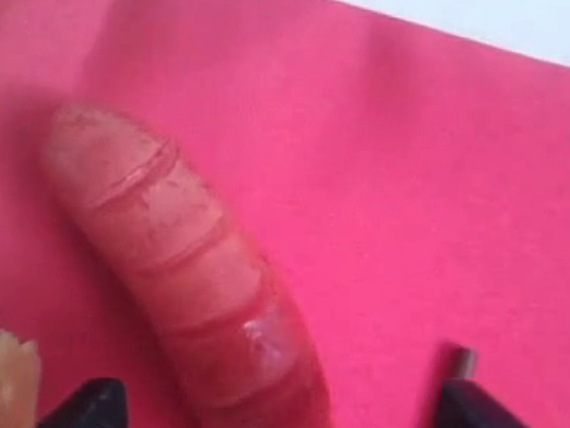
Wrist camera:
Along the camera's viewing axis, the surface at (x=423, y=306) is 6 inches out.
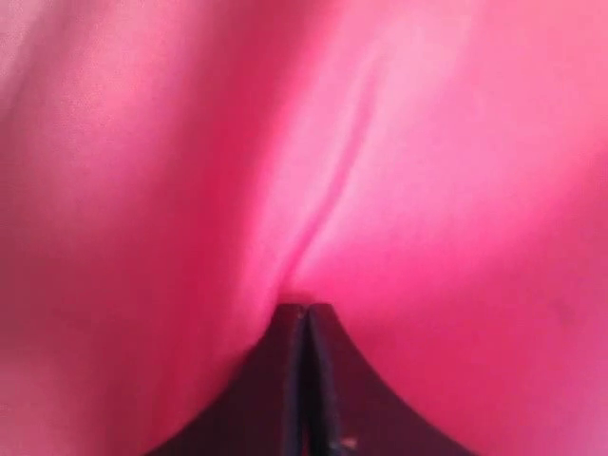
Along the camera's viewing axis, the surface at (x=181, y=330) is 4 inches out.
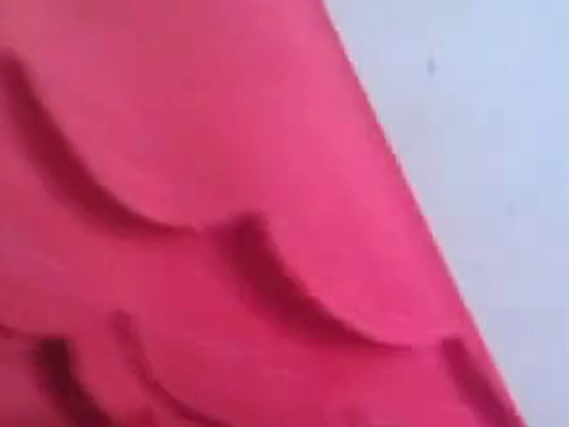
Along the camera's viewing axis, the surface at (x=519, y=187) is 8 inches out.
